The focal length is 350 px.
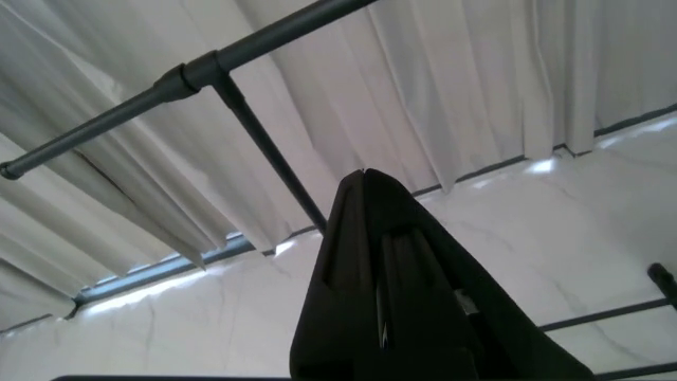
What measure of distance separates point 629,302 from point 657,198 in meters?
0.423

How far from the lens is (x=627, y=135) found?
1370 millimetres

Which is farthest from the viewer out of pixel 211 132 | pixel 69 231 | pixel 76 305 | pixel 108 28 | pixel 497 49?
pixel 76 305

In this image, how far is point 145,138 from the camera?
4.480ft

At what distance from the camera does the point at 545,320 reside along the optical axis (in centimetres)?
107.1

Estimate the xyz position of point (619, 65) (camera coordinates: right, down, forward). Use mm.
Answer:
(1033, -480, 1239)

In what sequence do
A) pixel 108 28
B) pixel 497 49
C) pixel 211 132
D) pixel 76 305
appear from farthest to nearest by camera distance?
pixel 76 305, pixel 211 132, pixel 497 49, pixel 108 28

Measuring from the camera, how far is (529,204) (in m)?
1.360

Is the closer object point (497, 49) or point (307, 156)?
point (497, 49)

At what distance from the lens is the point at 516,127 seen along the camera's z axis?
1422 millimetres

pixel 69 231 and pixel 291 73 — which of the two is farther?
pixel 69 231

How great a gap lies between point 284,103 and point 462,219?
2.865 feet

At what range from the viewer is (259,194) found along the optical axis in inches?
63.86

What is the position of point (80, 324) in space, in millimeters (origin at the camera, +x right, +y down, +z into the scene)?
(-1573, 788, 2057)

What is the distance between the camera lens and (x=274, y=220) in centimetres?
172.6

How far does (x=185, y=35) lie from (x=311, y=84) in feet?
1.475

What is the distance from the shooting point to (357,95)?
1317 millimetres

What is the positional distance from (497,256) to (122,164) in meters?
1.572

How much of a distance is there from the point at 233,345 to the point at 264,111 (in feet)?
3.372

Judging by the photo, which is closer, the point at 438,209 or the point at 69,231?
the point at 438,209

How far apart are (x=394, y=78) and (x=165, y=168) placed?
3.393 feet

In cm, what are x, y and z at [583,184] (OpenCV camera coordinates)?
(95.6, -4.2, 131.9)

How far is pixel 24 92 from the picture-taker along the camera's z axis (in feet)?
3.937
